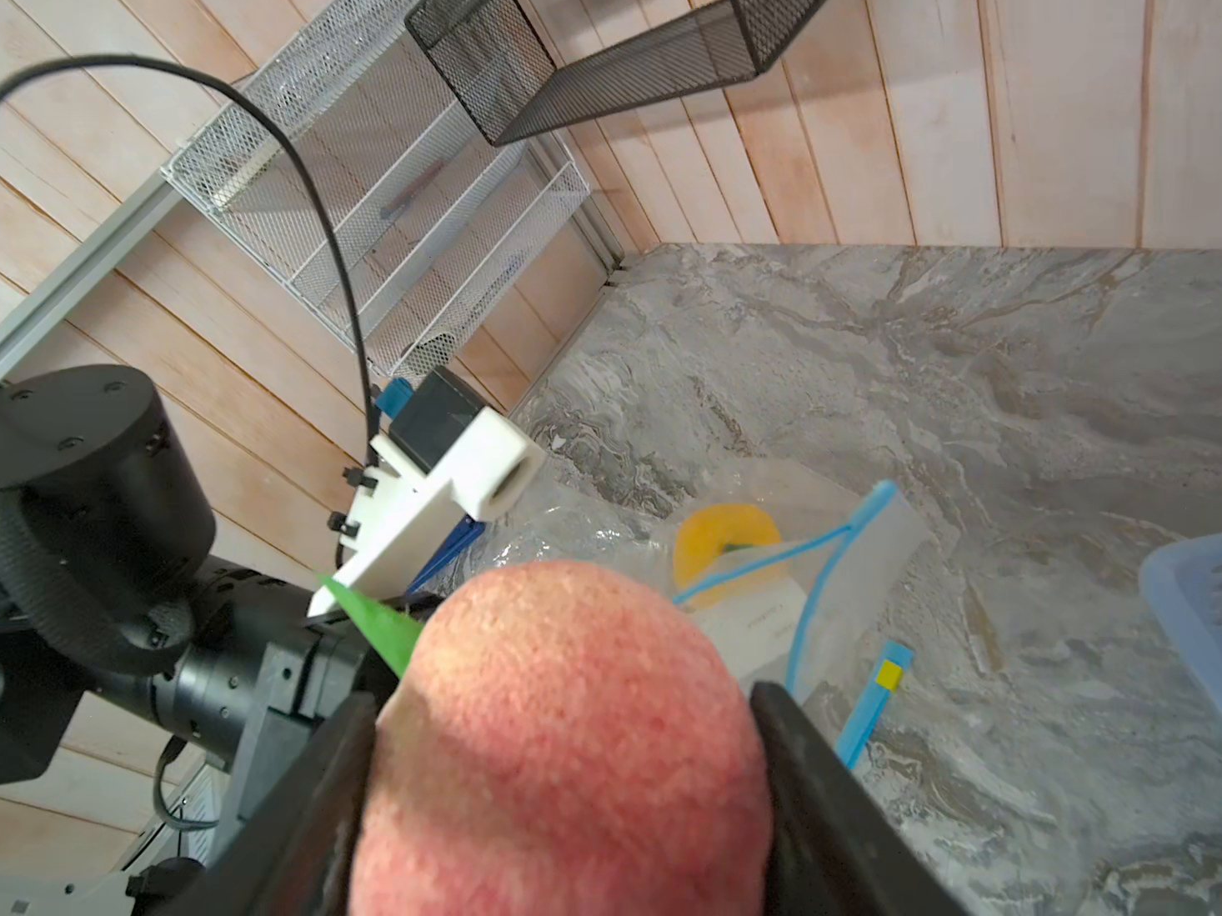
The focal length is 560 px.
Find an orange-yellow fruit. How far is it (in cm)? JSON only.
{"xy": [571, 785], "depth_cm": 7.2}
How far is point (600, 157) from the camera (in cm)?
72.8
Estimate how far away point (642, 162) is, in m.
0.681
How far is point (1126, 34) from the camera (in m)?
0.318
